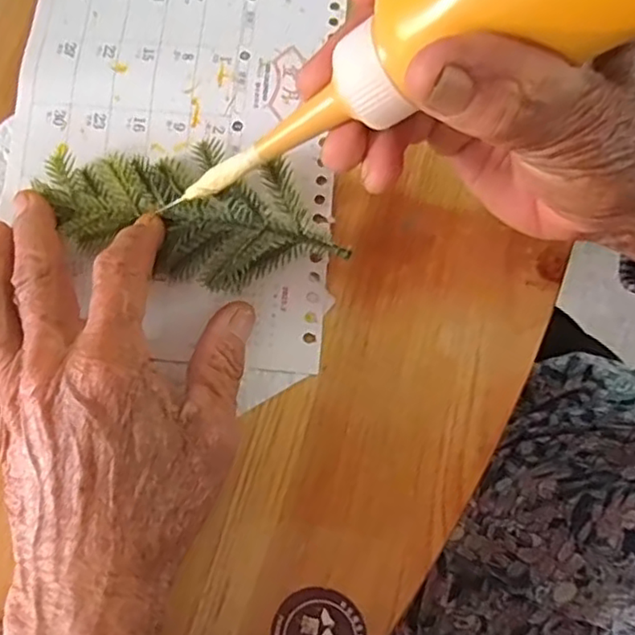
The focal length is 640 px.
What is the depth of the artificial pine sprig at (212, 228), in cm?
25.6
